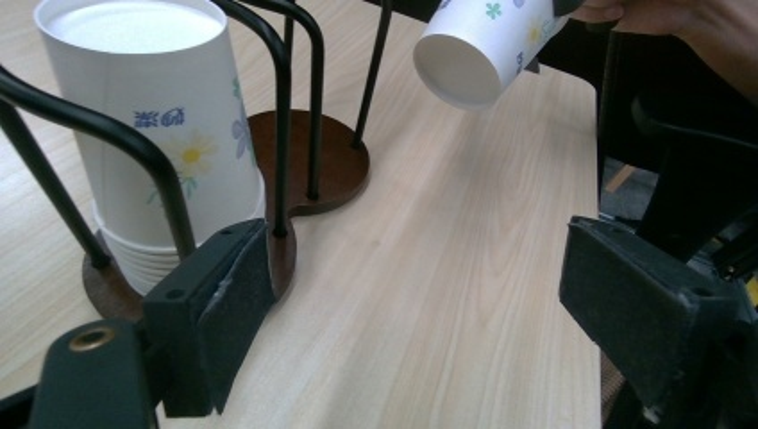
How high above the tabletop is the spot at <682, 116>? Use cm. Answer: Around 5.1 cm
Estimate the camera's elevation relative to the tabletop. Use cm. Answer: Around 19.6 cm
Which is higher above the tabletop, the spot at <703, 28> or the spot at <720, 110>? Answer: The spot at <703, 28>
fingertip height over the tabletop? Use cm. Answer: Around 11.1 cm
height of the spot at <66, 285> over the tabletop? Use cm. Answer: Around 0.0 cm
